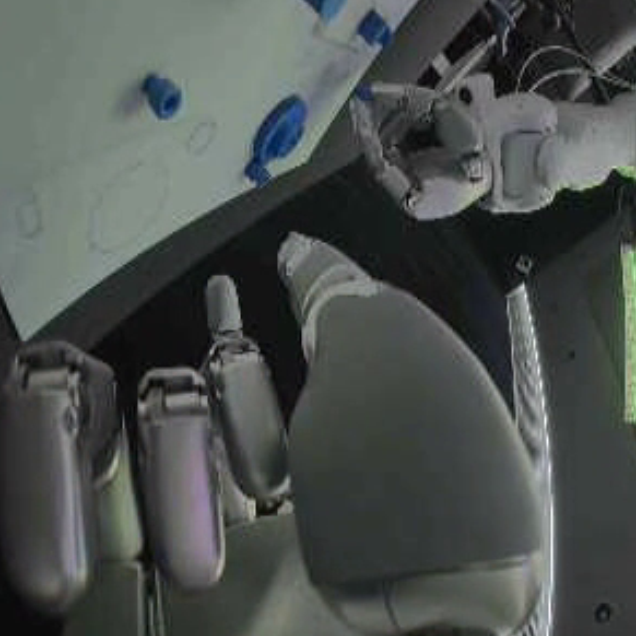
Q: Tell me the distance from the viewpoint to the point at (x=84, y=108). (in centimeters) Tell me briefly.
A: The point at (x=84, y=108) sits 9.0 centimetres from the camera.
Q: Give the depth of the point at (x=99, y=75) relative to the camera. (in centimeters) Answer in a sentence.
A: The distance between the lens and the point at (x=99, y=75) is 8.5 centimetres.
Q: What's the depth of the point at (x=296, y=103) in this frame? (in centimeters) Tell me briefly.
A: The point at (x=296, y=103) sits 24.0 centimetres from the camera.
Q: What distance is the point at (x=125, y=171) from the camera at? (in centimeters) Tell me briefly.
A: The point at (x=125, y=171) is at a depth of 14.0 centimetres.
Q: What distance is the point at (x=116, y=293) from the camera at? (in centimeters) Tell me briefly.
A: The scene depth at the point at (x=116, y=293) is 24.0 centimetres.
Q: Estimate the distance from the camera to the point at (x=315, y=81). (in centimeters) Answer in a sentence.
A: The point at (x=315, y=81) lies at roughly 25.0 centimetres from the camera.
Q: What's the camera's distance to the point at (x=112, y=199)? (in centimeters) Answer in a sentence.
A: As far as I can tell, the point at (x=112, y=199) is 14.7 centimetres from the camera.
